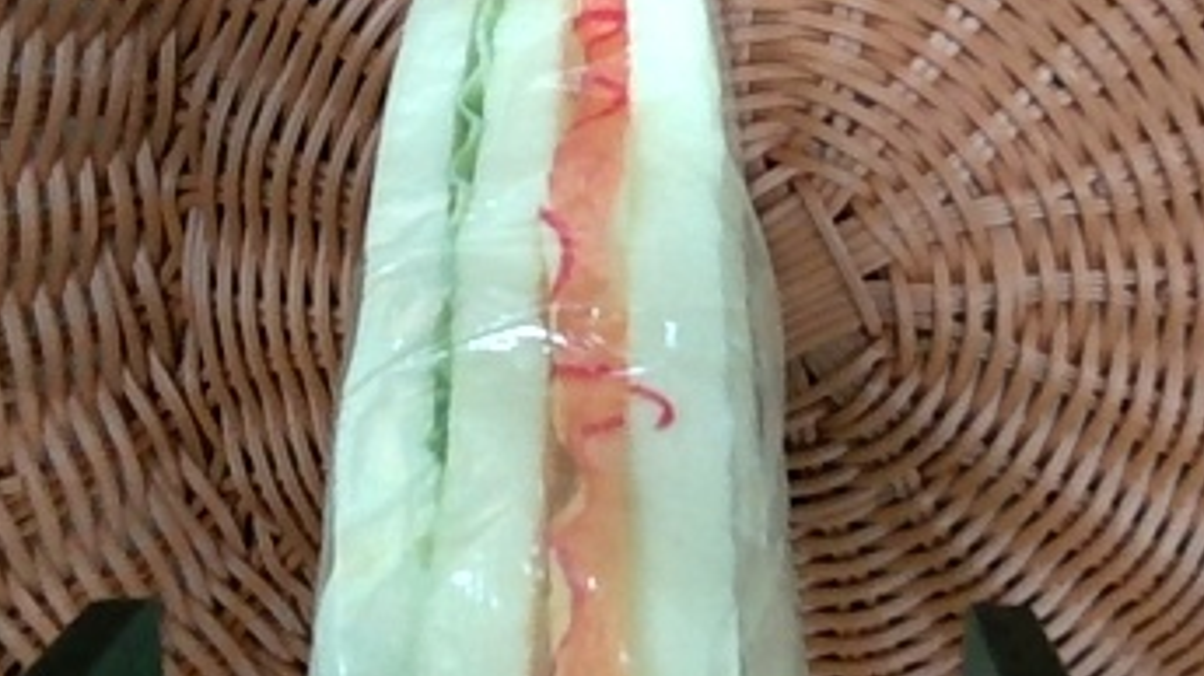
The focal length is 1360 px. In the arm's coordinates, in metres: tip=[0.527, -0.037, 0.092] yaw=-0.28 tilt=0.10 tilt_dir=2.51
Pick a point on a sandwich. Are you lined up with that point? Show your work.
Sandwich: pixel (558, 488)
Going straight down, the gripper lands at: (573, 624)
Error right in the image ~ 0.000 m
Error up in the image ~ 0.019 m
Image right, in the arm's axes = (cos(yaw), sin(yaw)) = (cos(-0.28), sin(-0.28)) = (0.961, -0.276)
Image up, in the arm's axes = (-sin(yaw), cos(yaw)) = (0.276, 0.961)
Move = error right * image right + error up * image up = 0.000 * (0.961, -0.276) + 0.019 * (0.276, 0.961) = (0.005, 0.018) m
Goal = tip + move = (0.527, -0.037) + (0.005, 0.018) = (0.532, -0.019) m
Length of the move = sqrt(0.005**2 + 0.018**2) = 0.019 m
Lined up (within 0.02 m)? 0.019 < 0.02, so yes
